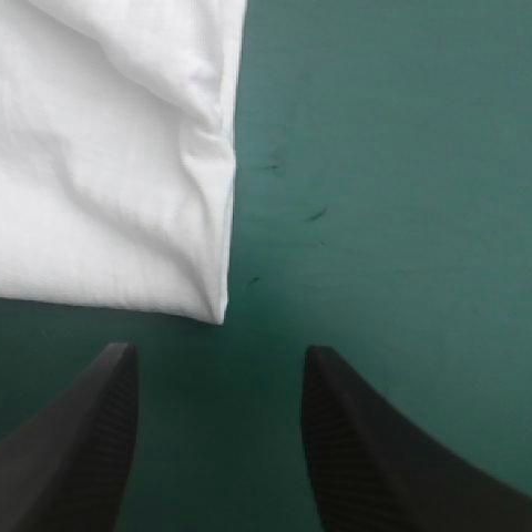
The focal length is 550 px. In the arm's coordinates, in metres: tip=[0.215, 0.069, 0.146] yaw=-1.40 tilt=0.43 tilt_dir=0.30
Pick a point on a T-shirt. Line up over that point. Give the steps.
T-shirt: at (210, 297)
Going straight down, the gripper lands at: (227, 344)
Offset right in the picture ≈ -0.006 m
Offset up in the picture ≈ 0.017 m
Picture right, in the arm's axes = (cos(yaw), sin(yaw)) = (cos(-1.40), sin(-1.40)) = (0.170, -0.985)
Picture up, in the arm's axes = (-sin(yaw), cos(yaw)) = (0.985, 0.170)
Move = offset right × picture right + offset up × picture up = -0.006 × (0.170, -0.985) + 0.017 × (0.985, 0.170) = (0.016, 0.009) m
Target = tip + move = (0.215, 0.069) + (0.016, 0.009) = (0.231, 0.078) m
Length of the move = √(0.016² + 0.009²) = 0.018 m
Lined up to begin with (within 0.02 m)? 0.018 < 0.02, so yes
